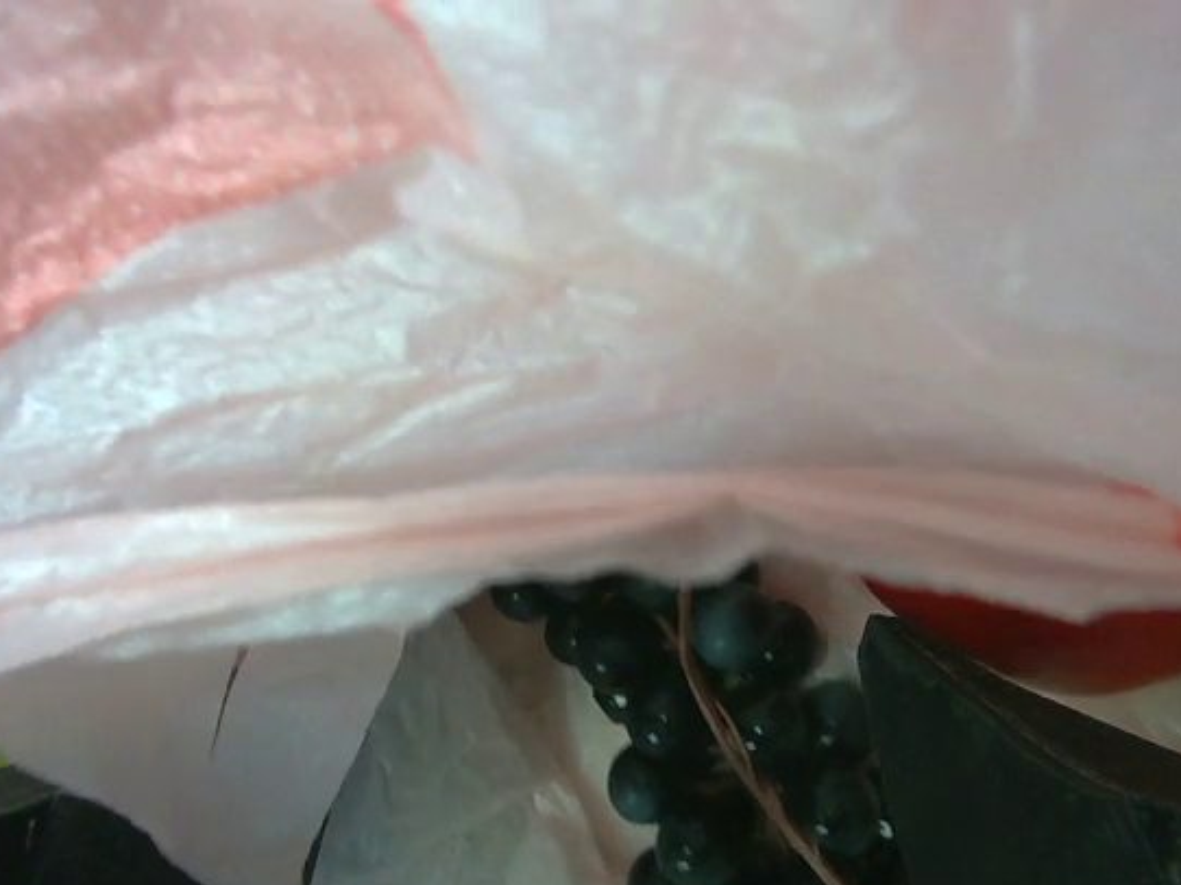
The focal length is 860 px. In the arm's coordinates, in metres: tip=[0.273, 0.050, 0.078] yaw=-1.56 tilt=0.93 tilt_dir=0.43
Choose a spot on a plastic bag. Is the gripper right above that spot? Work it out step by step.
Plastic bag: pixel (933, 293)
Spot straight below the gripper: (693, 613)
Gap right in the image ≈ 0.045 m
Gap up in the image ≈ 0.066 m
Image right, in the arm's axes = (cos(yaw), sin(yaw)) = (cos(-1.56), sin(-1.56)) = (0.011, -1.000)
Image up, in the arm's axes = (-sin(yaw), cos(yaw)) = (1.000, 0.011)
Move = gap right * image right + gap up * image up = 0.045 * (0.011, -1.000) + 0.066 * (1.000, 0.011) = (0.066, -0.044) m
Goal = tip + move = (0.273, 0.050) + (0.066, -0.044) = (0.339, 0.006) m
Length of the move = sqrt(0.066^2 + (-0.044)^2) = 0.079 m
Lined up (within 0.02 m)? 0.079 >= 0.02, so no
